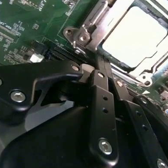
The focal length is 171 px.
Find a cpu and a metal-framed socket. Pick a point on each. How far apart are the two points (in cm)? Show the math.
Cpu: pixel (135, 35), depth ≈ 14.1 cm
Metal-framed socket: pixel (88, 25), depth ≈ 13.9 cm
Offset across the image ≈ 3.9 cm
Depth offset = 14.1 − 13.9 = 0.2 cm
Total distance = √(offset across the image² + depth offset²) = √(3.9² + 0.2²) = 3.9 cm
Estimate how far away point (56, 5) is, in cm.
13.6
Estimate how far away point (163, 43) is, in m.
0.15
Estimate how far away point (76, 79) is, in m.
0.11
